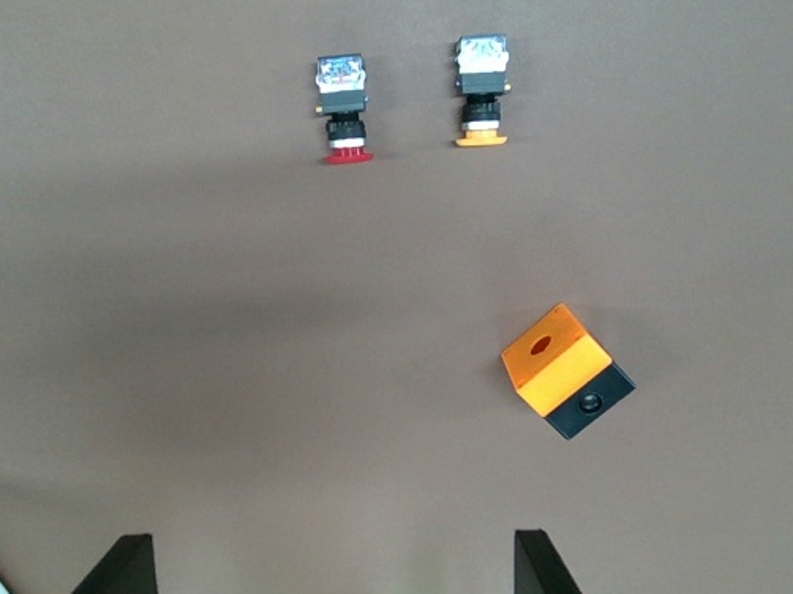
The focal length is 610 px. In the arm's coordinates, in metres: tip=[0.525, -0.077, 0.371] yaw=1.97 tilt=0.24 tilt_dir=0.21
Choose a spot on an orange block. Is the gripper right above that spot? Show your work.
Orange block: at (555, 357)
Going straight down, the gripper lands at: (376, 238)
Gap right in the picture ≈ 0.141 m
Gap up in the picture ≈ -0.081 m
Picture right, in the arm's axes = (cos(yaw), sin(yaw)) = (cos(1.97), sin(1.97)) = (-0.389, 0.921)
Picture up, in the arm's axes = (-sin(yaw), cos(yaw)) = (-0.921, -0.389)
Move = gap right * picture right + gap up * picture up = 0.141 * (-0.389, 0.921) + (-0.081) * (-0.921, -0.389) = (0.020, 0.161) m
Goal = tip + move = (0.525, -0.077) + (0.020, 0.161) = (0.545, 0.084) m
Distance to move = sqrt(0.020^2 + 0.161^2) = 0.162 m
Lined up (within 0.02 m)? 0.162 >= 0.02, so no
